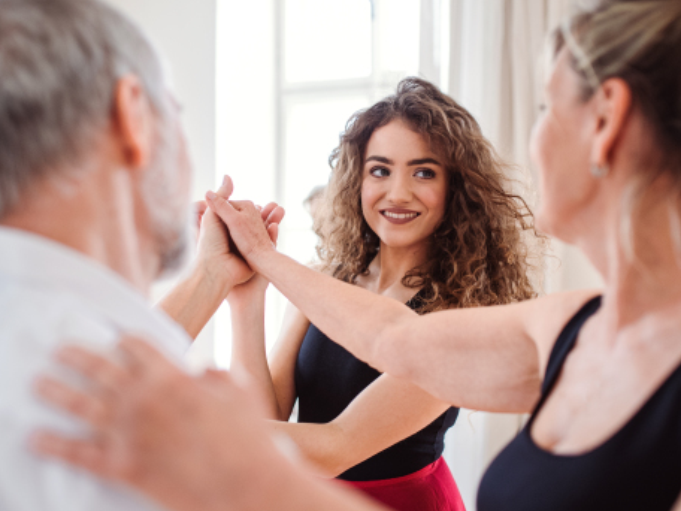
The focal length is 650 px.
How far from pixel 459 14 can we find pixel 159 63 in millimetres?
2696

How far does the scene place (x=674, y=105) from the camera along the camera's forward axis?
0.82 metres

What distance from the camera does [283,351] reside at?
1.92m

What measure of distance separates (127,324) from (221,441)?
0.21m

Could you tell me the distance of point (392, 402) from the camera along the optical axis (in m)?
1.52

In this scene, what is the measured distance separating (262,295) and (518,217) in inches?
30.8

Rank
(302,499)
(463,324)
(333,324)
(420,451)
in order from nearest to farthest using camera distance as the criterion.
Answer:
(302,499) → (463,324) → (333,324) → (420,451)

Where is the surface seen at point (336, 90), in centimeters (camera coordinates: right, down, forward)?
(-2, -102, 401)

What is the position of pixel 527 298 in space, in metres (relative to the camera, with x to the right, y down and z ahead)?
(0.54, 0.12, 1.91)

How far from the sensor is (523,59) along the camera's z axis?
3093 mm

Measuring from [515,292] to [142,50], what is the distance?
4.52ft

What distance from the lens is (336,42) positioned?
409 cm

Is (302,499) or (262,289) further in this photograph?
(262,289)

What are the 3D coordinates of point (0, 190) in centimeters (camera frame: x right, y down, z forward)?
(-37, -7, 69)

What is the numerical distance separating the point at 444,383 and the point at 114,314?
72 centimetres

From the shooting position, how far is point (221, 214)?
1684 millimetres

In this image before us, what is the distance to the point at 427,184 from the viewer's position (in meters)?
1.84

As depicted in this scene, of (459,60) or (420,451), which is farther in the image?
(459,60)

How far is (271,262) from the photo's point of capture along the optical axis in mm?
1634

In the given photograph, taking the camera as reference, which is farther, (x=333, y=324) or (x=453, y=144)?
(x=453, y=144)

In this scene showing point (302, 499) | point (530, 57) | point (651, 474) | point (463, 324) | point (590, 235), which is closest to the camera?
point (302, 499)

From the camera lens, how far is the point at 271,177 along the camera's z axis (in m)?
4.21

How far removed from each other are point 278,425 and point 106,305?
2.79 ft
